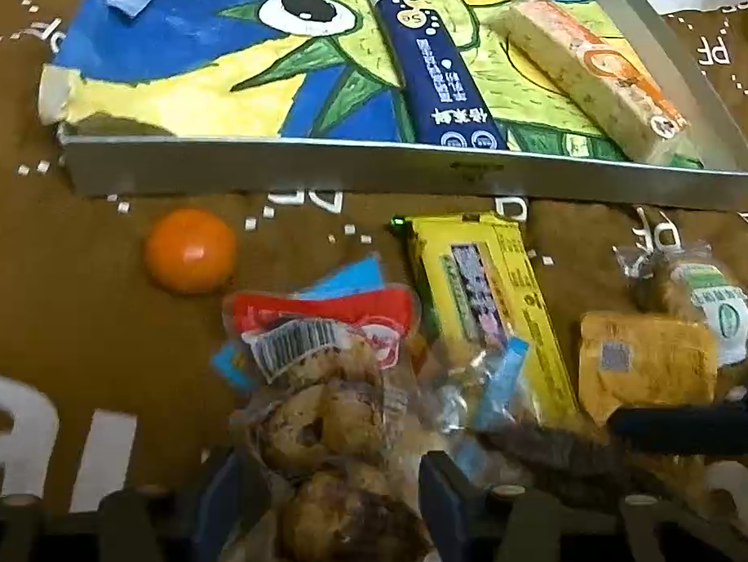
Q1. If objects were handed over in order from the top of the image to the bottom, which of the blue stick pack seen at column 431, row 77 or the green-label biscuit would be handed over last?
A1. the green-label biscuit

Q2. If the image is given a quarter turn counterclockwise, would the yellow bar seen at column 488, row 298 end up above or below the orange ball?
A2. above

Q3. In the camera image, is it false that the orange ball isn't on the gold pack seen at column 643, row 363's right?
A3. no

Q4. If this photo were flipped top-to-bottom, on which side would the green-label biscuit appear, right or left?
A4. right

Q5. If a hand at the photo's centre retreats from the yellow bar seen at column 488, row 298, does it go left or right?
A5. left

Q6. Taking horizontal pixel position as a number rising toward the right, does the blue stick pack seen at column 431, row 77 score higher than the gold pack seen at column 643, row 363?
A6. no

